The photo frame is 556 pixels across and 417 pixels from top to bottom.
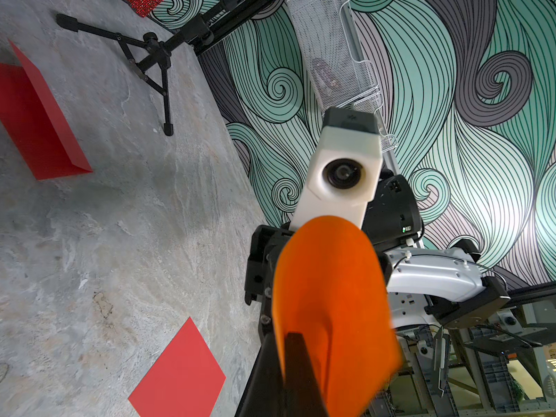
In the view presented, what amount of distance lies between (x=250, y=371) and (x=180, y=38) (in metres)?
0.558

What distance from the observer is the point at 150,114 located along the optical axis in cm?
43.6

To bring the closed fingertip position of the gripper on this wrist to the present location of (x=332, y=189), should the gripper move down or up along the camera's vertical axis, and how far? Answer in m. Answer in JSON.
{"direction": "up", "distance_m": 0.063}

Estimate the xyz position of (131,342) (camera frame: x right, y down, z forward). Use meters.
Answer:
(-0.169, 0.146, 0.273)

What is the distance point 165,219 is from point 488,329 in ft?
3.048

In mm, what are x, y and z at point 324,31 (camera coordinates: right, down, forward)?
(118, -421, 597)

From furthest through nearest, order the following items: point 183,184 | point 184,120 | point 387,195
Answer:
point 184,120 > point 183,184 > point 387,195

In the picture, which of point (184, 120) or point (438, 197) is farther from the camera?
point (438, 197)

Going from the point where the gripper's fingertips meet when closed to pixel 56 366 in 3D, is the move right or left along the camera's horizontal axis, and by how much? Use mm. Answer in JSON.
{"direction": "left", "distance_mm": 200}

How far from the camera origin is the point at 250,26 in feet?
2.288

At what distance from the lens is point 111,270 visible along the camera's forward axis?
28.1cm

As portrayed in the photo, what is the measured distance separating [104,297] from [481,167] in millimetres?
878

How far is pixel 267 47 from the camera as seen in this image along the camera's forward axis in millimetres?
701

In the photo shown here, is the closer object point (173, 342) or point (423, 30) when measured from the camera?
point (173, 342)

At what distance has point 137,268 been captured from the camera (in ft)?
1.020

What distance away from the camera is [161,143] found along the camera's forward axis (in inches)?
17.16

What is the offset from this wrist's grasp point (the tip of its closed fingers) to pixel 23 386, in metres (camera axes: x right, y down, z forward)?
(-0.207, 0.082, 0.096)

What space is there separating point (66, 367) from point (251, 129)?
67.8 centimetres

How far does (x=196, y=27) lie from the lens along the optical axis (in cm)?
37.8

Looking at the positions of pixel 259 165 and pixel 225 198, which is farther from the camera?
pixel 259 165

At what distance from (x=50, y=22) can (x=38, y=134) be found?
17.0 centimetres

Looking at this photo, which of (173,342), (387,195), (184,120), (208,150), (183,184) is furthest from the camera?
(208,150)

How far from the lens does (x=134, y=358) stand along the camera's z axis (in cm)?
27.0

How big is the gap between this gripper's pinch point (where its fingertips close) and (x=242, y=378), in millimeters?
401

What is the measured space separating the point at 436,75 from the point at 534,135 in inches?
11.61

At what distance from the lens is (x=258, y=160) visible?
2.587 ft

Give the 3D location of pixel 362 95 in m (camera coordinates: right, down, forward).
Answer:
(0.217, -0.270, 0.595)
